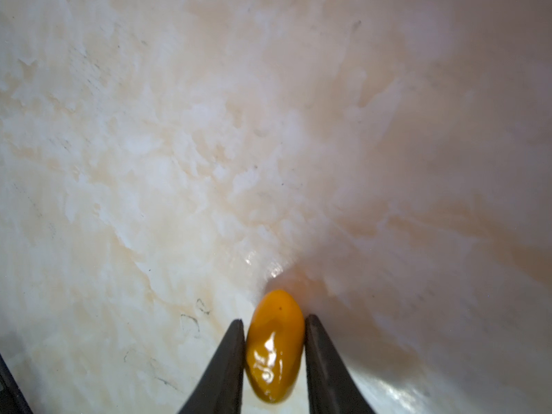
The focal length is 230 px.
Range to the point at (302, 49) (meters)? 0.086 m
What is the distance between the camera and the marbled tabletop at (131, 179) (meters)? 0.132 m
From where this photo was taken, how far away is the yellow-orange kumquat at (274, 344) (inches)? 3.4 in
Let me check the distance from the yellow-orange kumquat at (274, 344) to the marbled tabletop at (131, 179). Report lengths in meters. 0.112 m
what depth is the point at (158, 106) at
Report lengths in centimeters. 11.8 cm
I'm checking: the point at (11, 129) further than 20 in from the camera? Nope
